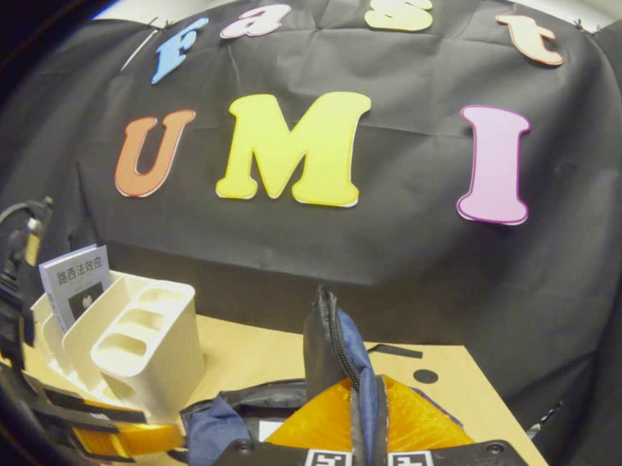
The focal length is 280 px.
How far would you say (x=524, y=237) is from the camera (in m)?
0.481

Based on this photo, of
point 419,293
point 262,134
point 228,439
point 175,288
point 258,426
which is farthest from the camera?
point 262,134

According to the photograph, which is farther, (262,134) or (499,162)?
(262,134)

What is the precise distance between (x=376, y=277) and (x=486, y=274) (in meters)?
0.250

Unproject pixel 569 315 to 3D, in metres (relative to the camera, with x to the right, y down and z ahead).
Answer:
(0.627, 0.205, 0.443)

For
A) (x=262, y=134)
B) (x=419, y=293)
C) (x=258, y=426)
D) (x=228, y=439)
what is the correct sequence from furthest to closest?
(x=262, y=134) → (x=419, y=293) → (x=258, y=426) → (x=228, y=439)

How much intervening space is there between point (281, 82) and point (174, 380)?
2.482ft

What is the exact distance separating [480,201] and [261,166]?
49.4 centimetres

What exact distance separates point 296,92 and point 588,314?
3.192ft

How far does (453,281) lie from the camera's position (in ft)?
1.803

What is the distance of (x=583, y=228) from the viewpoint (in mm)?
422

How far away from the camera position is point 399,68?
0.552m

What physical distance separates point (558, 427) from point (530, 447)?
50.9 centimetres

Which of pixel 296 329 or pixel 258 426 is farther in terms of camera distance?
pixel 296 329

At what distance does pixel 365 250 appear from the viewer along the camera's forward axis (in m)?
0.590

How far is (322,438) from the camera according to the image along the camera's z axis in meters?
0.070

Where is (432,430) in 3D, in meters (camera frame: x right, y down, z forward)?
(0.039, 0.076, 0.067)

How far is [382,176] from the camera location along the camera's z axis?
57.1 centimetres

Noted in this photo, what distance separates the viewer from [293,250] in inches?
25.13

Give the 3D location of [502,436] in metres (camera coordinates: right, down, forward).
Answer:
(0.299, 0.370, 0.257)

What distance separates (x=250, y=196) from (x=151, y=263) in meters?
0.372

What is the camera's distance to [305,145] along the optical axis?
62.1 centimetres

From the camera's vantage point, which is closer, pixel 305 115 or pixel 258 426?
pixel 258 426
